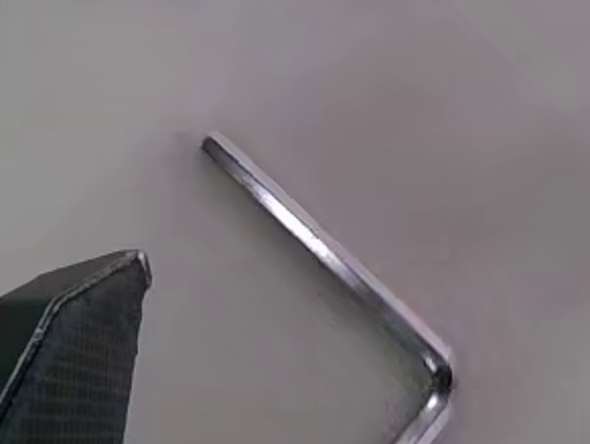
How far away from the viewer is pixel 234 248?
0.486 ft

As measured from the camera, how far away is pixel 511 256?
0.151m

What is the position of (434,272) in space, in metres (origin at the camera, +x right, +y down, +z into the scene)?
(0.027, 0.010, 0.151)

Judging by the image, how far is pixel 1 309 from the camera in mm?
77

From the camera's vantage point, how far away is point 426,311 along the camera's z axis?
149mm

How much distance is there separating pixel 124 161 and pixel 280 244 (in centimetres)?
3.2

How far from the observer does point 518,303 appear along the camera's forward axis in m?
0.149

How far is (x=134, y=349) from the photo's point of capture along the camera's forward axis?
98 mm

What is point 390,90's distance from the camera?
0.159 metres

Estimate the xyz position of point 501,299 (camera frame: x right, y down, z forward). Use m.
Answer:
(0.039, 0.014, 0.149)

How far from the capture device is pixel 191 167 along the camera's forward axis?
0.150 m

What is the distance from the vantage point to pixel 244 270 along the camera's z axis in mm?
147

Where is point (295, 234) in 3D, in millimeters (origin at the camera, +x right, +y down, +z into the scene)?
(0, 2, 150)
